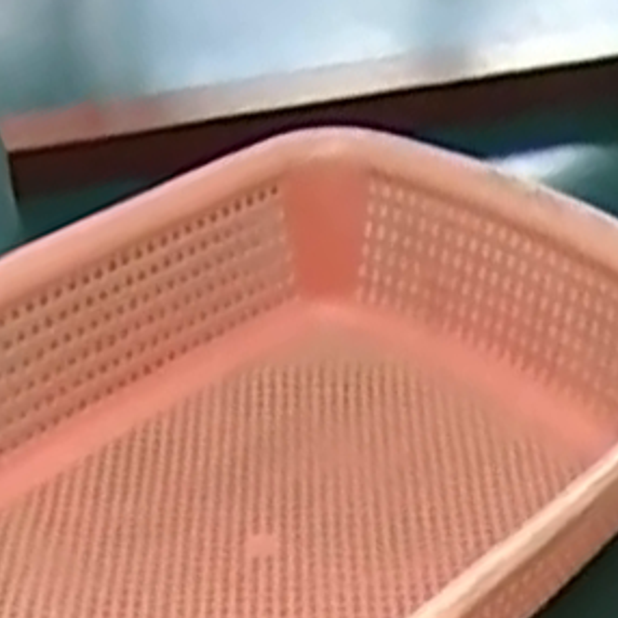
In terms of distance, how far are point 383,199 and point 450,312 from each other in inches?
2.11

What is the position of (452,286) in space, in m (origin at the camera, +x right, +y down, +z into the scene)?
(0.056, -0.009, 0.550)

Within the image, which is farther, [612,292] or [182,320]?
[182,320]

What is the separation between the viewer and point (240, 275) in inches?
21.81

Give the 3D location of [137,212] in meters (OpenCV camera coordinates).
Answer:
(-0.063, -0.035, 0.523)

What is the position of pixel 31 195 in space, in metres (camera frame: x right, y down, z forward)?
(-0.139, -0.057, 0.717)

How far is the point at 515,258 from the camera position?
20.69 inches

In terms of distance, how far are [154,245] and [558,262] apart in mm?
148

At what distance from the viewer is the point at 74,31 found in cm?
123.1

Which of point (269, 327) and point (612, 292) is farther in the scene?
point (269, 327)

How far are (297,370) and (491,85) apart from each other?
21.2 centimetres

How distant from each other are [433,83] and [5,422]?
303mm

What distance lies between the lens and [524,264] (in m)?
0.525

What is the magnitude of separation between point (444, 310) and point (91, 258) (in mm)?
140

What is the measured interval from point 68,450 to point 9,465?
2.5 cm

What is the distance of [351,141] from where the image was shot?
539 mm

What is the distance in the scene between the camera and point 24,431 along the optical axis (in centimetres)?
50.7

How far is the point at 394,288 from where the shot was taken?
0.567 meters

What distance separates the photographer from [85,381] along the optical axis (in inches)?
20.74

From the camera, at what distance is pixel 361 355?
571 millimetres
